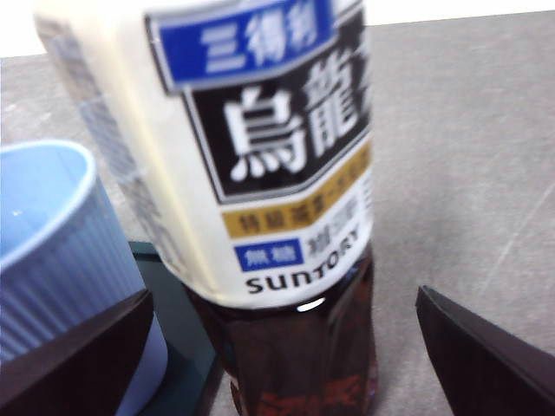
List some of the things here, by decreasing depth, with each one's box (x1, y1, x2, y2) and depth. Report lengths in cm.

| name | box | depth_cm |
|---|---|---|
| blue plastic cup | [0, 140, 167, 415] | 12.0 |
| oolong tea bottle | [36, 0, 376, 416] | 6.6 |

